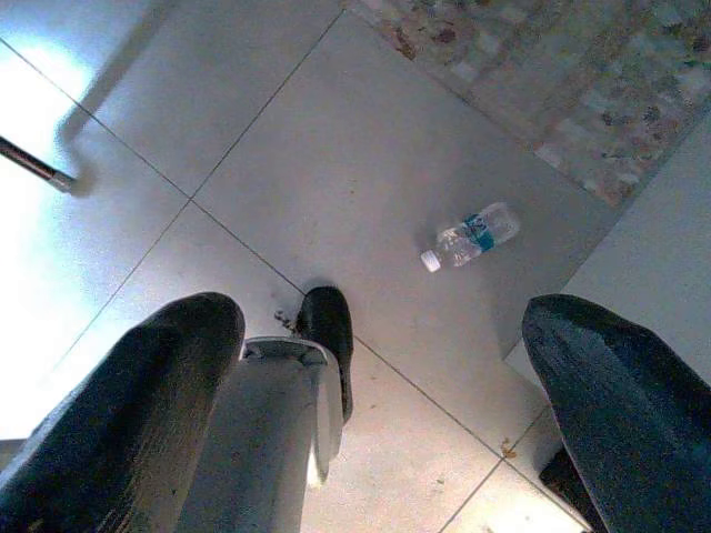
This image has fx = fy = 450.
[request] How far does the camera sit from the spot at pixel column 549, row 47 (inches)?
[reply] I'd say 24.9 inches.
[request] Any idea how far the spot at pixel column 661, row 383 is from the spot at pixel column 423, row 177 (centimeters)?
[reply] I get 59.5 centimeters.
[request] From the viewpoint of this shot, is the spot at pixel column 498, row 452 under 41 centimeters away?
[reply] no
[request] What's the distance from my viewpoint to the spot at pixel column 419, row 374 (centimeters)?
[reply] That's 64.5 centimeters.
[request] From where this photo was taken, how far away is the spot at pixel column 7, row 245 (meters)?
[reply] Looks like 0.661 meters.
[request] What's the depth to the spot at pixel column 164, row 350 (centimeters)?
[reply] 6.8 centimeters, roughly.
